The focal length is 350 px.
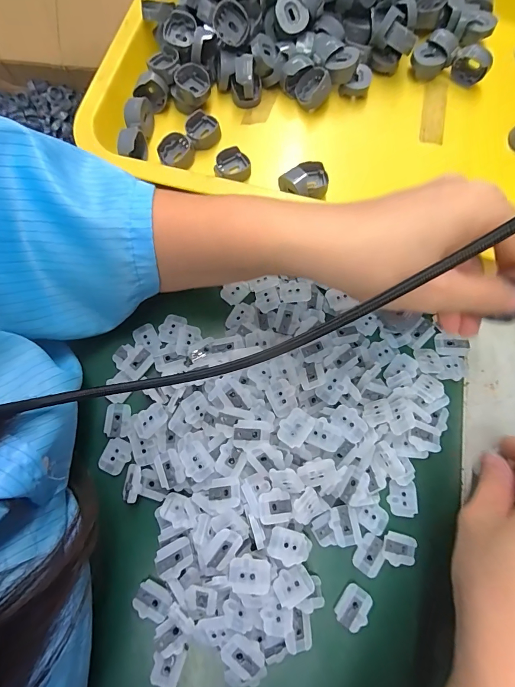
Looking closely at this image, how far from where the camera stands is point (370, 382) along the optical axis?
22.8cm

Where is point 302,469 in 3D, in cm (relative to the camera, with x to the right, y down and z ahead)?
(2.5, 7.1, 20.1)

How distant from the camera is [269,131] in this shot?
0.983 ft

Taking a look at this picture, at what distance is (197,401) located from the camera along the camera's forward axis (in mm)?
225

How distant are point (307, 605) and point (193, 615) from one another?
2.50 inches

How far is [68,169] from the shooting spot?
0.192m

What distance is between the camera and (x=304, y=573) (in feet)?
0.679

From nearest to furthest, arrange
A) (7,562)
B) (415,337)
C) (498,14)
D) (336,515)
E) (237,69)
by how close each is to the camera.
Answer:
1. (7,562)
2. (336,515)
3. (415,337)
4. (237,69)
5. (498,14)

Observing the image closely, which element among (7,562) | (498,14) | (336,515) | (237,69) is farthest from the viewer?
(498,14)

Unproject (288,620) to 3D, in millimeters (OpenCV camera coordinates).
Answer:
(16, 148, 192)

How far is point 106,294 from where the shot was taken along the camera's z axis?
0.691 feet

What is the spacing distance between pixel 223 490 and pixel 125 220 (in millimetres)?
155

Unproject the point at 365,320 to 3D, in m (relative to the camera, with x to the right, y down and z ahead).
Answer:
(0.076, -0.016, 0.253)

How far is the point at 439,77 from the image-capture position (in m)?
0.311

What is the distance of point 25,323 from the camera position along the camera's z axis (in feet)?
0.643

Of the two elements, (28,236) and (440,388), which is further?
(440,388)

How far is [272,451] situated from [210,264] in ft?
0.362

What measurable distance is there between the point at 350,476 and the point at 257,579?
0.257 feet

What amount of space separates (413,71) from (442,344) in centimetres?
24.6

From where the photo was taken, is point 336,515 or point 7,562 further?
point 336,515

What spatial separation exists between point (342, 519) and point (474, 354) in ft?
0.476

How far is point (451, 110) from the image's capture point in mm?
300

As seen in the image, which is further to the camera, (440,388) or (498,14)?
(498,14)
